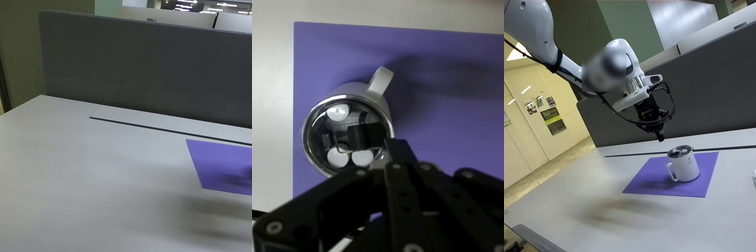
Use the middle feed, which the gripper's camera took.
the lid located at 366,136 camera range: 236 mm.
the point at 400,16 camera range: 296 mm.
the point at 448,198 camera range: 99 mm.
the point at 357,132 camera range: 233 mm.
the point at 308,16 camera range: 294 mm.
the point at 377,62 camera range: 309 mm.
